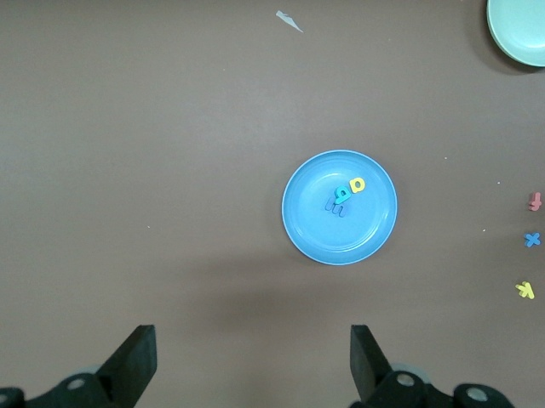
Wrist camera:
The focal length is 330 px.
The estimated depth of the blue plate located at (339, 234) from the camera is 58.1 centimeters.
